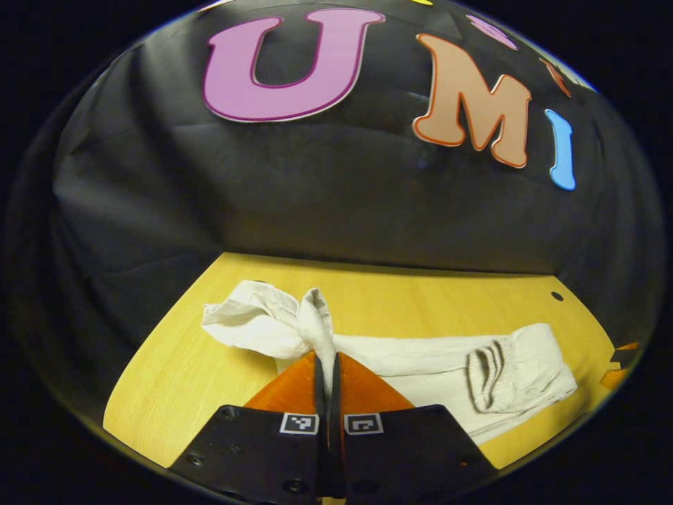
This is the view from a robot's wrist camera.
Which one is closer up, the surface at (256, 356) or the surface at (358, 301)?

The surface at (256, 356).

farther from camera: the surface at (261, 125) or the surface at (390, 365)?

The surface at (261, 125).

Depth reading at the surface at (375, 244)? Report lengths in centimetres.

49.7 cm.

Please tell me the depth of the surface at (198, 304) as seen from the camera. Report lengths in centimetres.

35.8 cm.

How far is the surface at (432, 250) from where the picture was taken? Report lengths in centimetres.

50.4 cm.

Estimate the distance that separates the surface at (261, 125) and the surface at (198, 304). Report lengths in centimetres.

39.0 cm.

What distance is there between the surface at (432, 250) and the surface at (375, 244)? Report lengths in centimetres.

14.5 cm.

